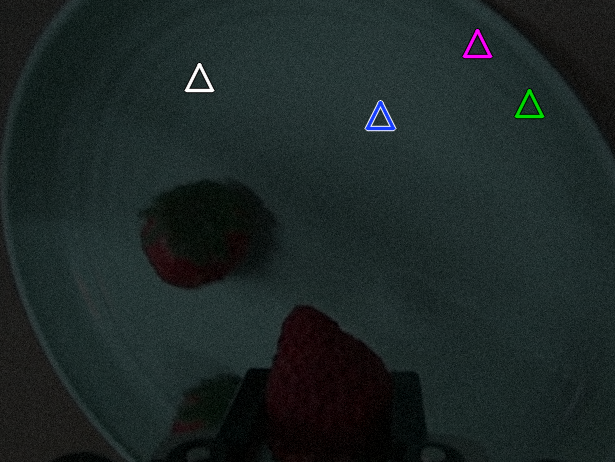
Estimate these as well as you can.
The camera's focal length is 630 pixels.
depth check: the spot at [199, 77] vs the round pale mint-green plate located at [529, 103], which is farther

The spot at [199, 77] is more distant.

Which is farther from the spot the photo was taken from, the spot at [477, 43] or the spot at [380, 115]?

I think the spot at [380, 115].

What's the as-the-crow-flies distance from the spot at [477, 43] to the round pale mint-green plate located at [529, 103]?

approx 1.9 cm

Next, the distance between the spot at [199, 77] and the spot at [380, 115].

About 5.7 cm apart.

